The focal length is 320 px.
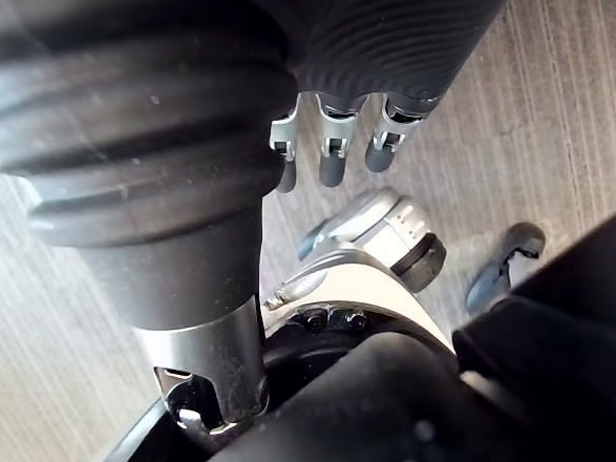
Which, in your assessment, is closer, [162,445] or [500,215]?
[162,445]

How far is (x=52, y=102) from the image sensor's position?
47mm

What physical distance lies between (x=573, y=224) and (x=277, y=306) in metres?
0.580

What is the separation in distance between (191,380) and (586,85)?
25.37 inches

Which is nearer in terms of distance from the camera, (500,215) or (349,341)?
(349,341)

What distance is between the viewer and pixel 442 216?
0.554m

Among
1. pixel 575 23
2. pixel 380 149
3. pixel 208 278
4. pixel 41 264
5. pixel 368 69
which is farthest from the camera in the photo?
pixel 41 264

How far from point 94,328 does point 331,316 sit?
0.855 m

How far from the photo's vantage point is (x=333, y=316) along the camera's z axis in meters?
0.125

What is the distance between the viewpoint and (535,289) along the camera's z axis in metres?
0.081

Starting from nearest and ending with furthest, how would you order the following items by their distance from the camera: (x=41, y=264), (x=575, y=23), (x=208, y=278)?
(x=208, y=278) → (x=575, y=23) → (x=41, y=264)

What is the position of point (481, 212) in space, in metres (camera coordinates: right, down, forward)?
(0.285, -0.029, 0.542)

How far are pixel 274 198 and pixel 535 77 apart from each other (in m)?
0.441

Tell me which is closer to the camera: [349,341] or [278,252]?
[349,341]

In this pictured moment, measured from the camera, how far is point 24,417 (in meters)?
0.900

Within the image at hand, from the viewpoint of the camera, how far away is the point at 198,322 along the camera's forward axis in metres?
0.066

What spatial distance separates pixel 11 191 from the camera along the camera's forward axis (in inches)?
28.20

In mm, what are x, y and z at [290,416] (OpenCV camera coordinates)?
(-4, 43, 71)

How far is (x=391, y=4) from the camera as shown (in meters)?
0.077

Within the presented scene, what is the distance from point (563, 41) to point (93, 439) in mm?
1363

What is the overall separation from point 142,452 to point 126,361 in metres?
0.855

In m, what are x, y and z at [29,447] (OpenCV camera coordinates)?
(-0.890, 0.693, 0.932)

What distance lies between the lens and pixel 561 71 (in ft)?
1.602
